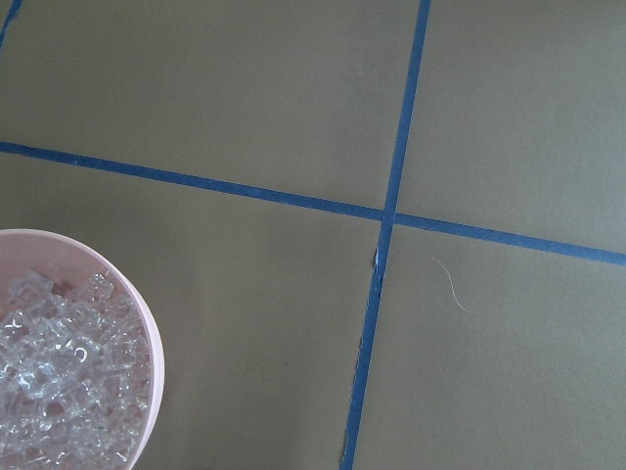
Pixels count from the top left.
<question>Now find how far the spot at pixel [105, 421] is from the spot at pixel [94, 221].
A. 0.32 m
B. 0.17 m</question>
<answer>B.</answer>
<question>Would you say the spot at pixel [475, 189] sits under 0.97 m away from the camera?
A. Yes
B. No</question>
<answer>A.</answer>
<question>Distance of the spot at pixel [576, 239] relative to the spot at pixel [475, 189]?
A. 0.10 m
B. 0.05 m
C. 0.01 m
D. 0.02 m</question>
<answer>A.</answer>
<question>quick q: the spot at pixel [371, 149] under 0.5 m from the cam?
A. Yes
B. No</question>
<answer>A.</answer>
